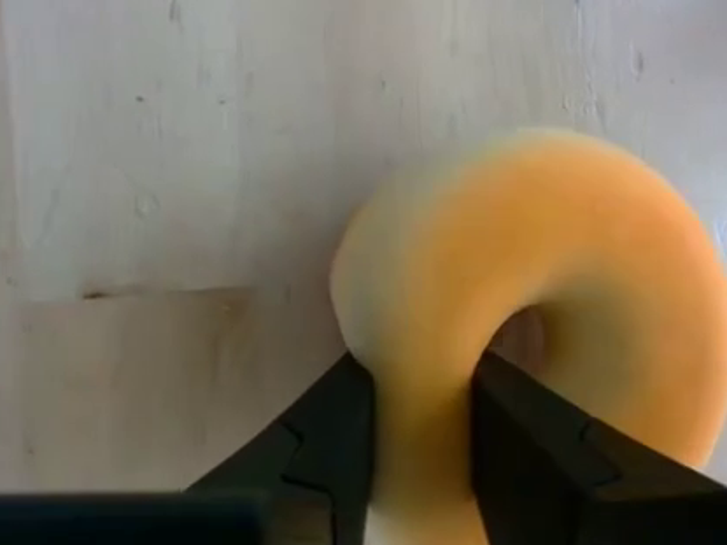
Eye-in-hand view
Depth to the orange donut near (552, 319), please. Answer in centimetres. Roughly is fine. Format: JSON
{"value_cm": 11}
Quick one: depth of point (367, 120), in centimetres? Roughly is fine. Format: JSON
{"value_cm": 12}
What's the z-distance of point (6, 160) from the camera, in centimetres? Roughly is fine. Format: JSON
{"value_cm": 11}
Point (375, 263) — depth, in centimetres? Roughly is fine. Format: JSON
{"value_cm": 9}
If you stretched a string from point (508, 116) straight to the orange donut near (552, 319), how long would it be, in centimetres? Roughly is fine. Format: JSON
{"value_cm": 5}
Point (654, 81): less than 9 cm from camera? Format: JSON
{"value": false}
